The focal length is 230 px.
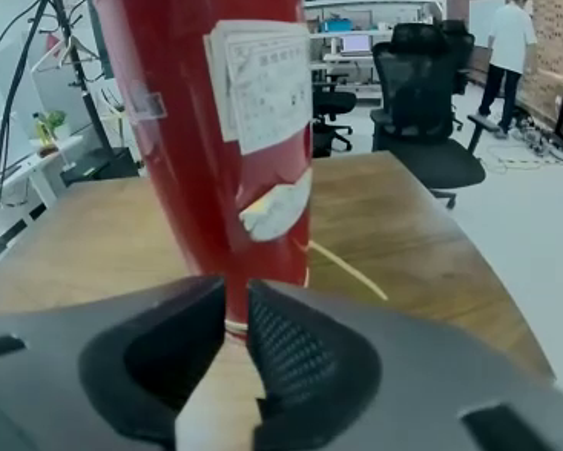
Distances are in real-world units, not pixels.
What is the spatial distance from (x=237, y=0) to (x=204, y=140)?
0.207 ft

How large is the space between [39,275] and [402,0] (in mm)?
3807

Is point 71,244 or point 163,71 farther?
point 71,244

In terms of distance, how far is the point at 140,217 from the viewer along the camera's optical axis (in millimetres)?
465

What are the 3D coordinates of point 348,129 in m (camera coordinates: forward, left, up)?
(2.212, -0.713, 0.929)

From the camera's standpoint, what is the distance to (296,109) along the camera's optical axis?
110mm

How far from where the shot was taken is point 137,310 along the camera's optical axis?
0.227 ft

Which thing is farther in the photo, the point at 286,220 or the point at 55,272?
the point at 55,272

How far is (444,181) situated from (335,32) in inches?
94.62

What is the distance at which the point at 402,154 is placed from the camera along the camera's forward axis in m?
1.140

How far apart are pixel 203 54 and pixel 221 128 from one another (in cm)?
3.4

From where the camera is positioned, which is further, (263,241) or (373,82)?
(373,82)

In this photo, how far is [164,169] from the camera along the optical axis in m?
0.113

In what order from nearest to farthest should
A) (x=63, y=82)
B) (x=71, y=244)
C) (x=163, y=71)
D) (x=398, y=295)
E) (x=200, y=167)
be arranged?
(x=163, y=71) < (x=200, y=167) < (x=398, y=295) < (x=71, y=244) < (x=63, y=82)

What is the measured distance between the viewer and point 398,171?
53.5cm

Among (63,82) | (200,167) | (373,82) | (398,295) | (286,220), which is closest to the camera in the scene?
(200,167)

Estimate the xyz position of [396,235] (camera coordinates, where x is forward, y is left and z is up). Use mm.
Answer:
(403, -197, -23)

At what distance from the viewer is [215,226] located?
0.138m

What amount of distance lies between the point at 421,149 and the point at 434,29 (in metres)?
0.694

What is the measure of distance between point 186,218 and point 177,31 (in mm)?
106

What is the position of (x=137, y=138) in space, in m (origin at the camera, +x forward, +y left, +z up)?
(0.109, 0.082, 0.046)

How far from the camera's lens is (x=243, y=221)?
0.135m

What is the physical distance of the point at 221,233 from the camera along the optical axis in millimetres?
143
